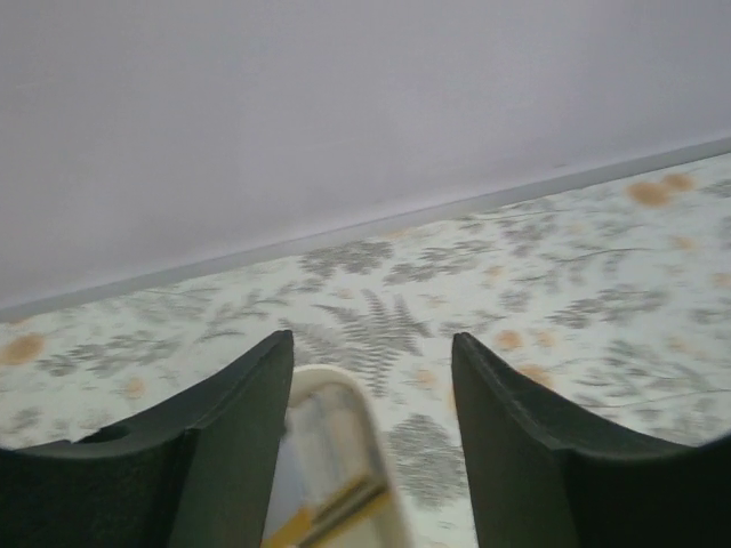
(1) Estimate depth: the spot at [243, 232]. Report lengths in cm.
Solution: Somewhere near 45.1 centimeters.
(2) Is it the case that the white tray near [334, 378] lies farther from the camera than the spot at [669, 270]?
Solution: No
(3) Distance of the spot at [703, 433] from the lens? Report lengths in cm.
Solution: Around 31.8 centimeters.
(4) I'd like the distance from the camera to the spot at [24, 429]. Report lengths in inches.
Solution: I'd say 13.6 inches.
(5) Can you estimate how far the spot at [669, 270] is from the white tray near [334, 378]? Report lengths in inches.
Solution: Looks like 12.5 inches.
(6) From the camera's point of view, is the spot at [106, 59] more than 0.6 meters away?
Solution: No
